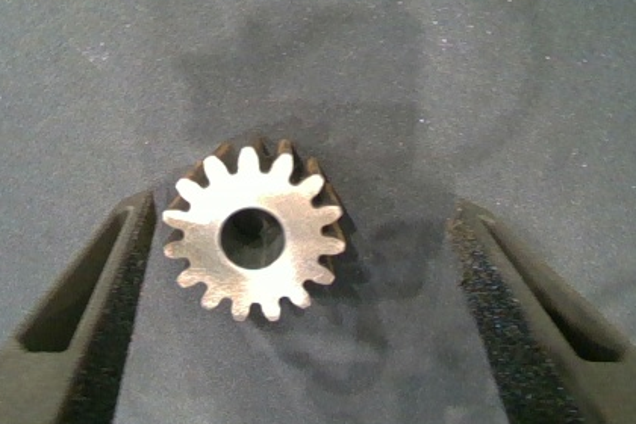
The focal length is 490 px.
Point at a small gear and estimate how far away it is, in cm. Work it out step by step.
Position in the image: (262, 235)
Edges: (249, 146), (257, 303)
Apparent size = sqrt((257 - 249)^2 + (303 - 146)^2) = 157 px
Actual size: about 3.7 cm
Distance = focal length * actual size / apparent size = 490 * 3.7 / 157 = 11.5 cm
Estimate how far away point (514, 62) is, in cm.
12.3
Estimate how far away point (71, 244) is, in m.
0.142
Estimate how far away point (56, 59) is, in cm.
12.7
